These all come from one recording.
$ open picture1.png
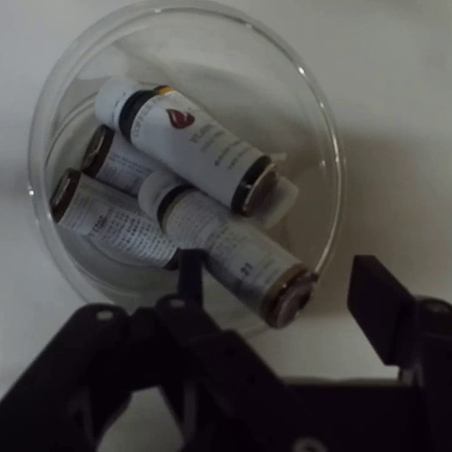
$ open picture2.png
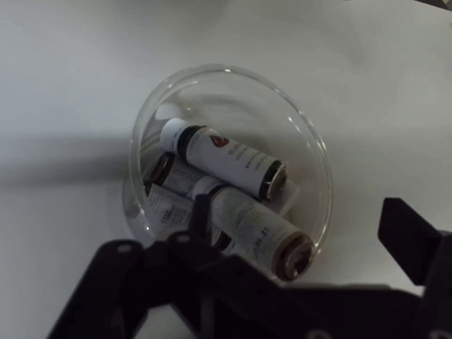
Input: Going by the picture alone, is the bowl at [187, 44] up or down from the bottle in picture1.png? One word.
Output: up
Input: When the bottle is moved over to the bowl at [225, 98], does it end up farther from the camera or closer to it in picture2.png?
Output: farther
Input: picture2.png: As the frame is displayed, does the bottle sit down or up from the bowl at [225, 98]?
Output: down
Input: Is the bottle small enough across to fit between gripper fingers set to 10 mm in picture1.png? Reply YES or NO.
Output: NO
